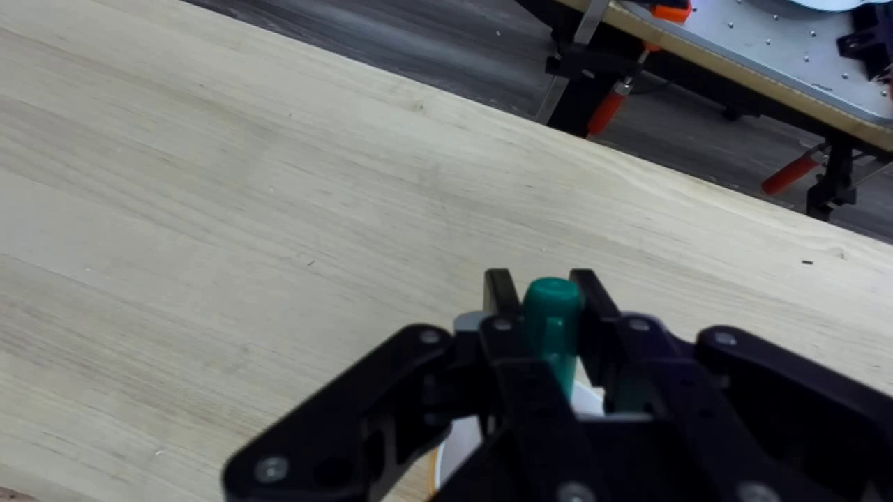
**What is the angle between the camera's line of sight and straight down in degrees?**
24 degrees

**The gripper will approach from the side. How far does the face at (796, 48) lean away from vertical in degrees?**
87 degrees

